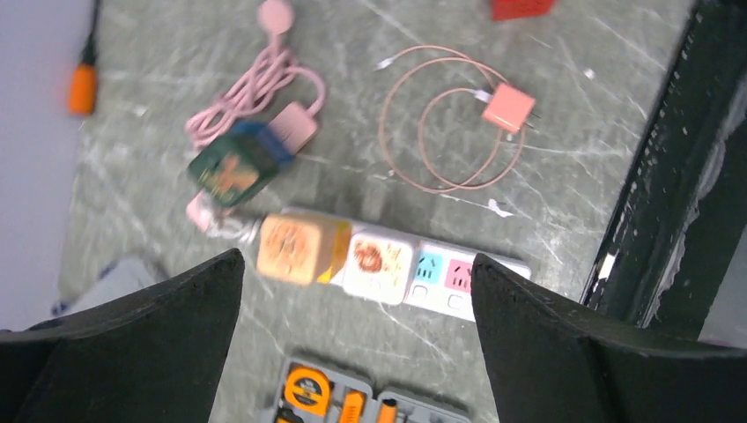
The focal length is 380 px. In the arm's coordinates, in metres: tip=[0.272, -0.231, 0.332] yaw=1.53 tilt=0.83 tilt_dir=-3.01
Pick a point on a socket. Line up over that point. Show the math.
Socket: pixel (457, 282)
Spot straight below the gripper: (417, 210)
Offset right in the image ≈ 0.049 m
Offset up in the image ≈ -0.079 m
Image right, in the arm's axes = (cos(yaw), sin(yaw)) = (cos(1.53), sin(1.53)) = (0.041, 0.999)
Image up, in the arm's axes = (-sin(yaw), cos(yaw)) = (-0.999, 0.041)
Move = offset right · image right + offset up · image up = 0.049 · (0.041, 0.999) + (-0.079) · (-0.999, 0.041) = (0.081, 0.046) m
New position = tip + move = (0.272, -0.231) + (0.081, 0.046) = (0.353, -0.185) m
Length of the move = √(0.081² + 0.046²) = 0.093 m
Lined up before moving (within 0.02 m)? 0.093 ≥ 0.02, so no
